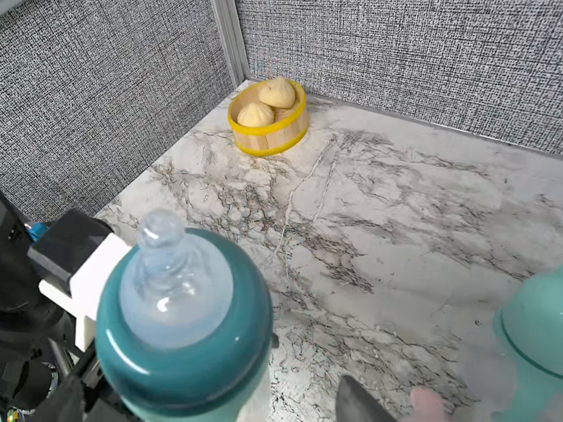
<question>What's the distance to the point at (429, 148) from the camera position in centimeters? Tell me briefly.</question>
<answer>The point at (429, 148) sits 61.2cm from the camera.</answer>
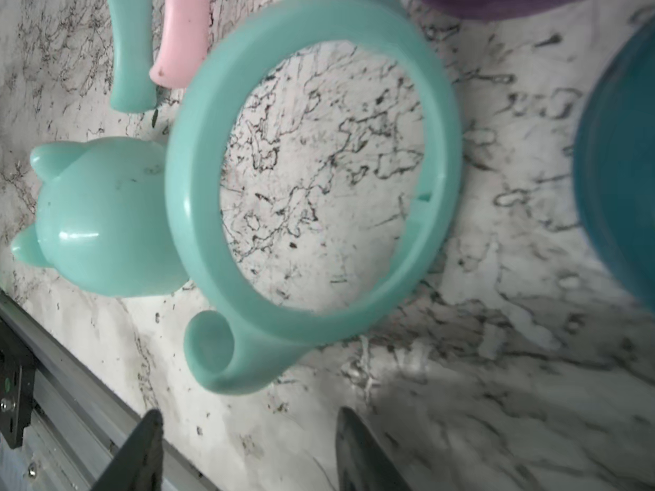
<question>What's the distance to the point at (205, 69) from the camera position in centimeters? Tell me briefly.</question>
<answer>The point at (205, 69) sits 6.0cm from the camera.</answer>
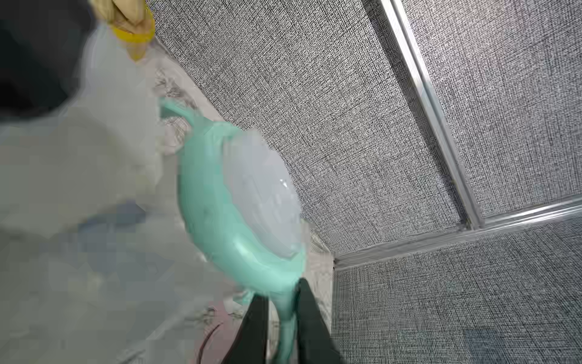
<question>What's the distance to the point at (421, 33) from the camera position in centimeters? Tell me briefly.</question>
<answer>The point at (421, 33) sits 43.2cm from the camera.</answer>
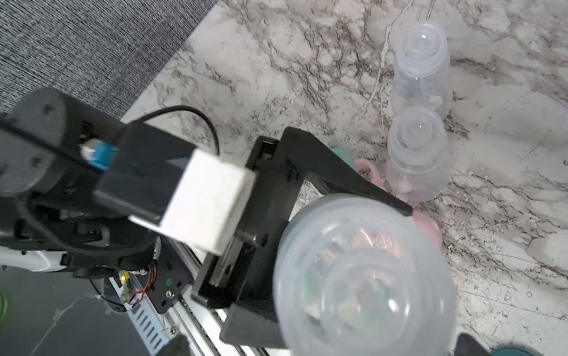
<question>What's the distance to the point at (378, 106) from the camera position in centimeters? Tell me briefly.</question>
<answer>The point at (378, 106) sits 45.8cm from the camera.</answer>
